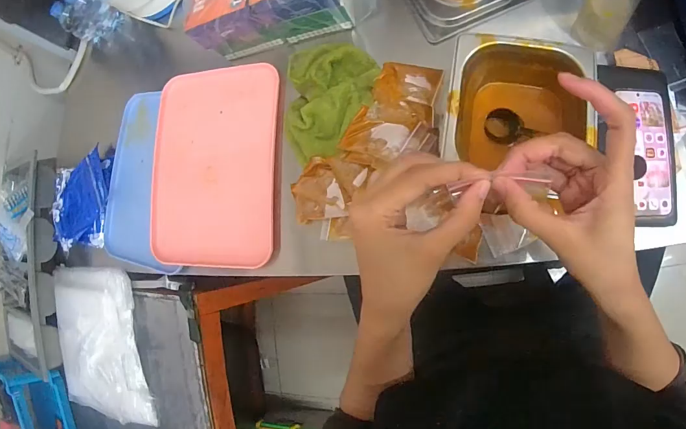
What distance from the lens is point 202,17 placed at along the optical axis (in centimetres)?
48.9

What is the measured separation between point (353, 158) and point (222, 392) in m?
0.478

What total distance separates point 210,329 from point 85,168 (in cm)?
41.2

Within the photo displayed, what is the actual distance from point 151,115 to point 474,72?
22.99 inches

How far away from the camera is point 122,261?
0.685 meters

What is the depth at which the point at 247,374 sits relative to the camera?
1.344m

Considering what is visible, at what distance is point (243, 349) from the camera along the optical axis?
4.330 ft

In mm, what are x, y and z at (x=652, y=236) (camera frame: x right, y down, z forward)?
(422, 38, 428)

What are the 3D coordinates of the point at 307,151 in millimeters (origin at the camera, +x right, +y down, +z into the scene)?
(-48, -84, 527)

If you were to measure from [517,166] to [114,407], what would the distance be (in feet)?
2.650

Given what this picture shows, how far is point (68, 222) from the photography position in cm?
70.1

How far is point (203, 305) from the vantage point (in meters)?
0.641

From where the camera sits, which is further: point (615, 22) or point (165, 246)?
point (165, 246)

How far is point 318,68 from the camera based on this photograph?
1.785 feet

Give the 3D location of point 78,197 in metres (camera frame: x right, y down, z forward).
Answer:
(-0.553, -0.023, 0.693)

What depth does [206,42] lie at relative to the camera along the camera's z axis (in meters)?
0.524

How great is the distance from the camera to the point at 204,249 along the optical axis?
0.574m

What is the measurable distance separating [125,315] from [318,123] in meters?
0.523

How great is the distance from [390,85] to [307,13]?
6.02 inches
